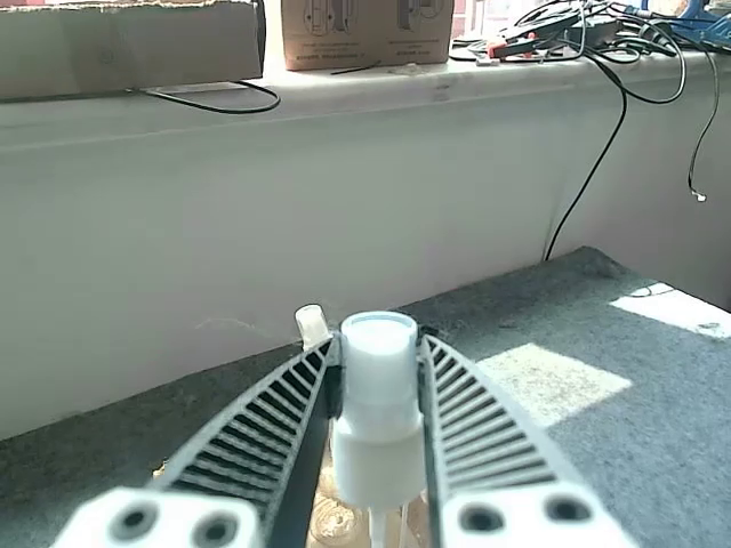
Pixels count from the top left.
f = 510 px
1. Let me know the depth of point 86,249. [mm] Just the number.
406
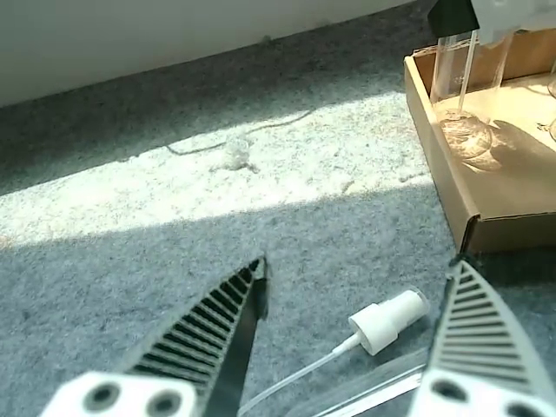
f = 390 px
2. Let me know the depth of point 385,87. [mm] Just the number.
340
